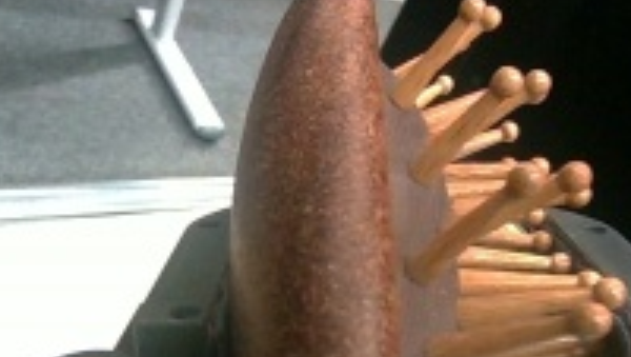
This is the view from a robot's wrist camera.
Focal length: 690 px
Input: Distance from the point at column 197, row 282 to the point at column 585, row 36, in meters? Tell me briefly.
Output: Best guess: 1.33 m.
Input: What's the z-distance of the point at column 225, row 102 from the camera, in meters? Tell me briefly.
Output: Depth: 1.69 m.
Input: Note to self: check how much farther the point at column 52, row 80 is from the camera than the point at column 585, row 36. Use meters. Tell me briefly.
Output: By about 0.21 m.
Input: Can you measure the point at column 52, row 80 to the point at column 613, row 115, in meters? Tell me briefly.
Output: Close to 1.13 m.
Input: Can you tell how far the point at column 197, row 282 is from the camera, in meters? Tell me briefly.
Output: 0.09 m or so.
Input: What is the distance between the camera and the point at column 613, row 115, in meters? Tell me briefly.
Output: Close to 1.22 m.
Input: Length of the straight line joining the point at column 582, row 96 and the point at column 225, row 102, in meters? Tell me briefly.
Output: Straight line: 0.82 m.
